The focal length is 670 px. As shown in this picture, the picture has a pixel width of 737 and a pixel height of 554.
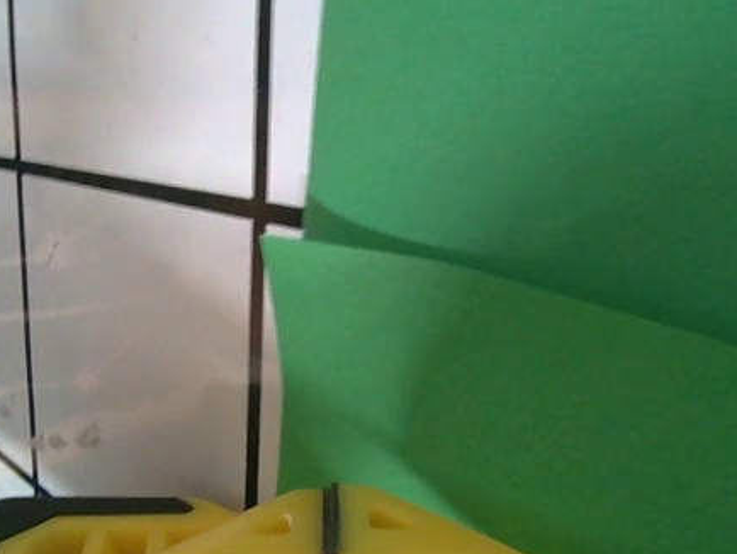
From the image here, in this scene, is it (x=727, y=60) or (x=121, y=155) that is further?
(x=121, y=155)

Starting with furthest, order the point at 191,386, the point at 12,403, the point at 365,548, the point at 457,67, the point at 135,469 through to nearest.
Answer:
1. the point at 12,403
2. the point at 135,469
3. the point at 191,386
4. the point at 457,67
5. the point at 365,548

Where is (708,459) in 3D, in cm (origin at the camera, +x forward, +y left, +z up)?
(8.1, -4.0, -2.1)

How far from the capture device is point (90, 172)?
0.518 feet

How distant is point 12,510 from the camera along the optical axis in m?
0.12

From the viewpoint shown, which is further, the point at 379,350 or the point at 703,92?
the point at 379,350

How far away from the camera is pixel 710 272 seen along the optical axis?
0.08m

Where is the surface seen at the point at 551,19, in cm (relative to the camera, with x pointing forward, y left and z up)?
(8.5, -2.3, 3.2)

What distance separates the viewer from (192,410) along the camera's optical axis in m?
0.14

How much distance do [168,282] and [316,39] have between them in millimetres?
64

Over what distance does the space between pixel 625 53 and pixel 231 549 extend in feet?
0.24

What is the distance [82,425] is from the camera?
0.18 metres

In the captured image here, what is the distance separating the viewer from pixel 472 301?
0.321 feet

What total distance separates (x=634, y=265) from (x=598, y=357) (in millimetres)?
13

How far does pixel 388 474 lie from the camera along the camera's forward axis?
11.2 centimetres

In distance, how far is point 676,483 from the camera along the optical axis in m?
0.08

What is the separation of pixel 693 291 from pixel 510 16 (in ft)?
0.14

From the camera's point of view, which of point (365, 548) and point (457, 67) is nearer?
point (365, 548)

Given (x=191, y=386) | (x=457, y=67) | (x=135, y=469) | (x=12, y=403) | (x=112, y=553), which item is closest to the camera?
(x=457, y=67)

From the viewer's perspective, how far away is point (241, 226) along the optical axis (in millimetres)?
127

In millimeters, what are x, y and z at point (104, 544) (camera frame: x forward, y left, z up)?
(116, 47, -48)

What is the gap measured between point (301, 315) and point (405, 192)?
0.03m
